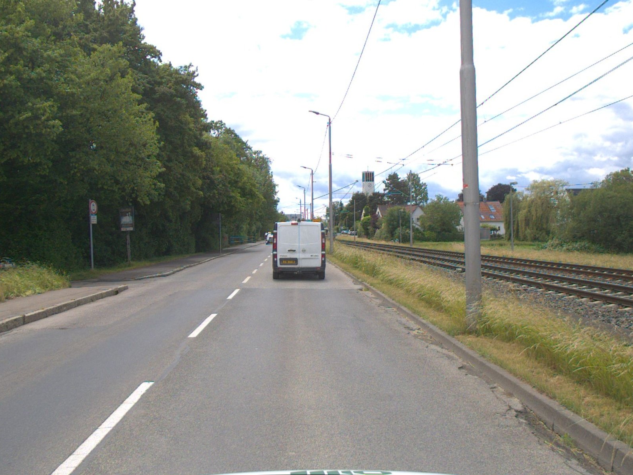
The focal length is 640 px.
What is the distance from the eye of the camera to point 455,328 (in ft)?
31.3

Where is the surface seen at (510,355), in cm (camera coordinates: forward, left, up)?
(752, -228, -132)

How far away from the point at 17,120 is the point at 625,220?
64.1 meters

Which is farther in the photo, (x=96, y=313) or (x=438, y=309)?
(x=96, y=313)

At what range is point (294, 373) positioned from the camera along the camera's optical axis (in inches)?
282

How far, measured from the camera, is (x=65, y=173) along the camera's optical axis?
27.0m

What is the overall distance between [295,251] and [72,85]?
1184cm

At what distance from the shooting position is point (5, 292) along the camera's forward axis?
1603 cm

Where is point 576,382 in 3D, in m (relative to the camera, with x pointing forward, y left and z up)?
(6.18, -2.50, -1.32)

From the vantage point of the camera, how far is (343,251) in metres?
33.0

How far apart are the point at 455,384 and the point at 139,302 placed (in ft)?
36.2

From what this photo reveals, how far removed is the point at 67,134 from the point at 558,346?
23.2 metres

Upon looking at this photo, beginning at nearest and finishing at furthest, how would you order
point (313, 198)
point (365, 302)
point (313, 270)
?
point (365, 302), point (313, 270), point (313, 198)

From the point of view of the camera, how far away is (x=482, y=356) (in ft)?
25.9

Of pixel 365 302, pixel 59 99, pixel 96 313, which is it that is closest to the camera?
pixel 96 313

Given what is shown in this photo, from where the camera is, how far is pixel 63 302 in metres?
15.2

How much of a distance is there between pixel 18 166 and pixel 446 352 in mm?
20828

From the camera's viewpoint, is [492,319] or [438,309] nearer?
[492,319]

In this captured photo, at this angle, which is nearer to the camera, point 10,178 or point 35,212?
point 10,178

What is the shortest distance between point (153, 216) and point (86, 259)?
494cm

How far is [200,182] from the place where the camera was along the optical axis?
129 ft

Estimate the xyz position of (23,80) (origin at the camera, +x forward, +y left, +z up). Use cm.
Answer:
(2378, 1100, 559)

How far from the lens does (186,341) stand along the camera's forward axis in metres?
9.33
